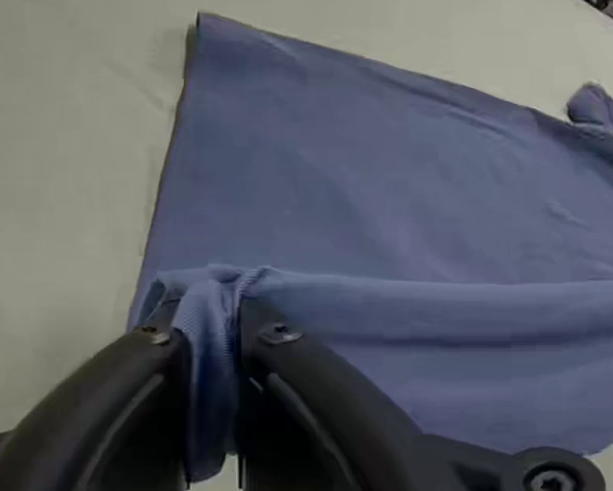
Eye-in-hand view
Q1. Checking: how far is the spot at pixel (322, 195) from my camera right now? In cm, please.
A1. Somewhere near 29.2 cm.

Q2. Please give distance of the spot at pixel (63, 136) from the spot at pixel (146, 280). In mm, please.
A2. I'd say 104 mm.

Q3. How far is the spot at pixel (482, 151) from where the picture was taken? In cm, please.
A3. It's about 38.1 cm away.

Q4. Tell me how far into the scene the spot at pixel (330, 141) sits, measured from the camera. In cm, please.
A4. The depth is 32.0 cm.

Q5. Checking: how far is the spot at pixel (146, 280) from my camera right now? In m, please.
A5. The spot at pixel (146, 280) sits about 0.219 m away.

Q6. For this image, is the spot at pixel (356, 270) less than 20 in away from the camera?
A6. yes

